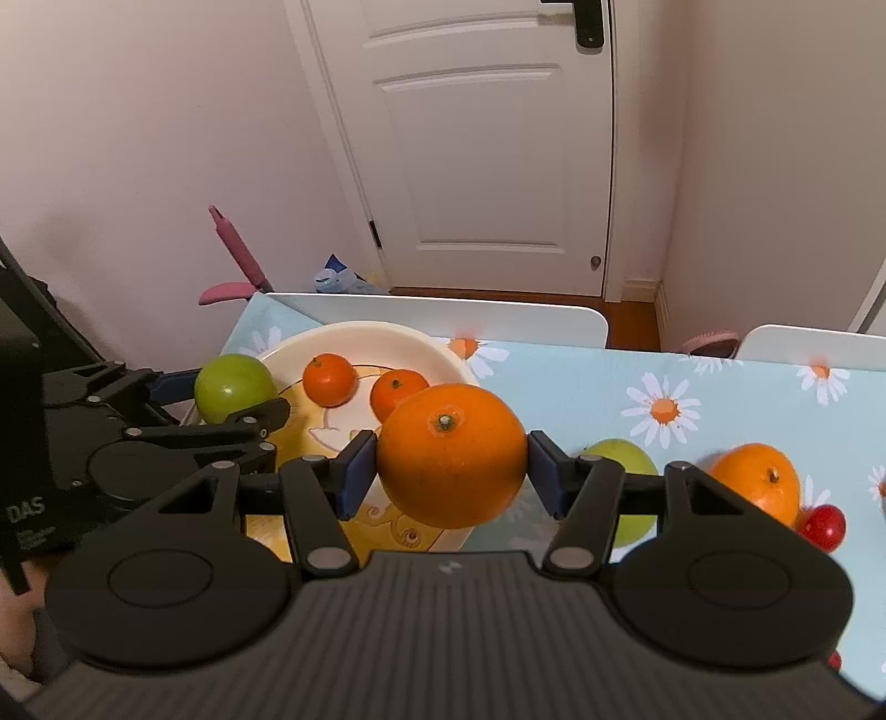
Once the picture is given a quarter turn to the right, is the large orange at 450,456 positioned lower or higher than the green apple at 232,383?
lower

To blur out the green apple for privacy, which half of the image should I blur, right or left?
left

